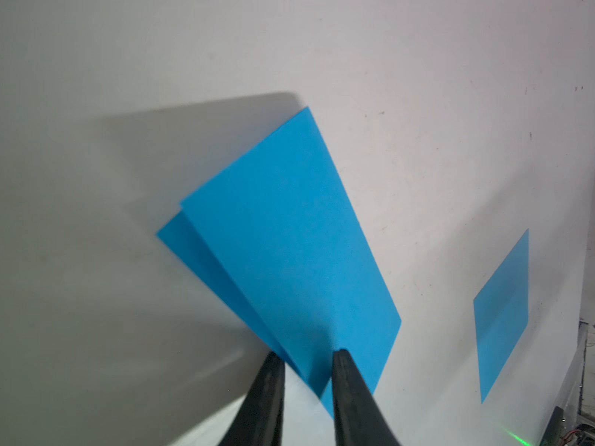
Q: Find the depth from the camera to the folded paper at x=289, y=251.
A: 8.8 cm
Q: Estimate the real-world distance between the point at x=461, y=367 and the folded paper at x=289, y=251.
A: 18.9 cm
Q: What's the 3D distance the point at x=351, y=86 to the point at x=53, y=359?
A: 11.6 cm
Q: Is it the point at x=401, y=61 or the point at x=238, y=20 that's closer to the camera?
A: The point at x=238, y=20
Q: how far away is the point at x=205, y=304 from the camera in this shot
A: 8.0 cm
